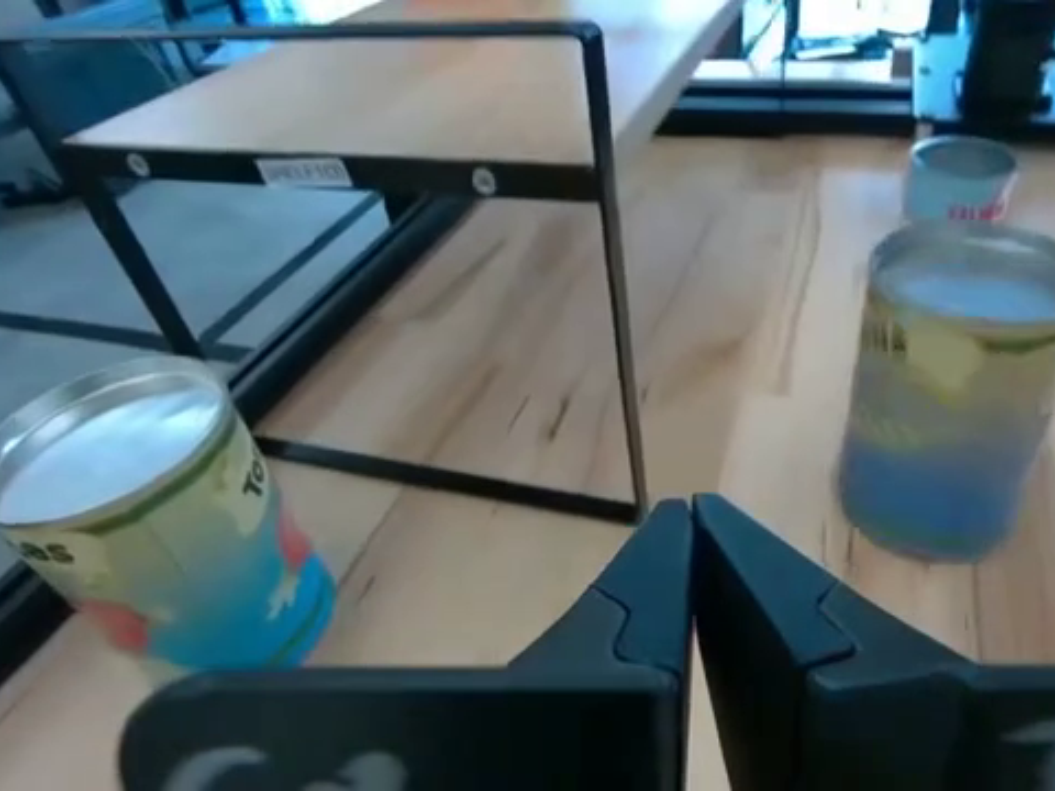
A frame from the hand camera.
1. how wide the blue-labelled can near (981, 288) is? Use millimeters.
For the blue-labelled can near (981, 288), the width is 60 mm.
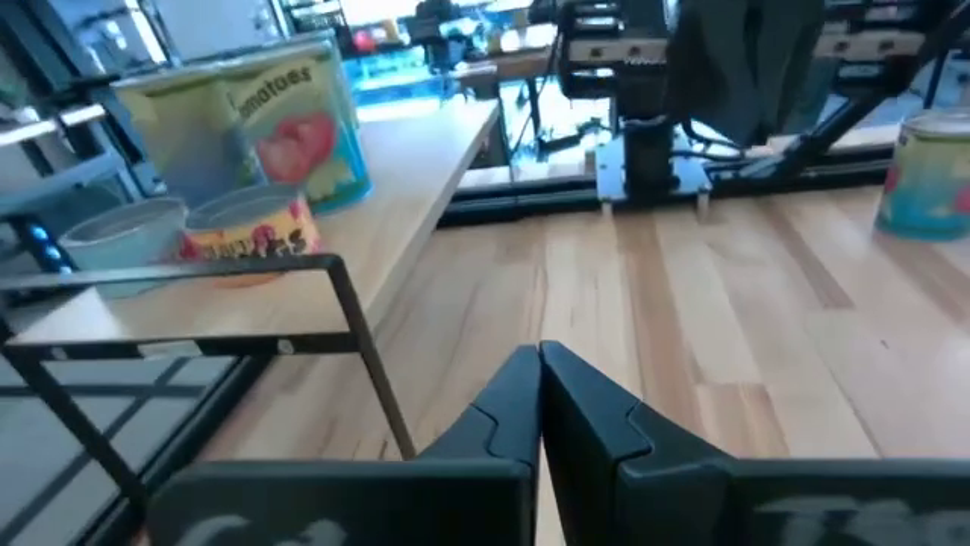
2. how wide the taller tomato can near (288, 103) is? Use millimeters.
For the taller tomato can near (288, 103), the width is 61 mm.
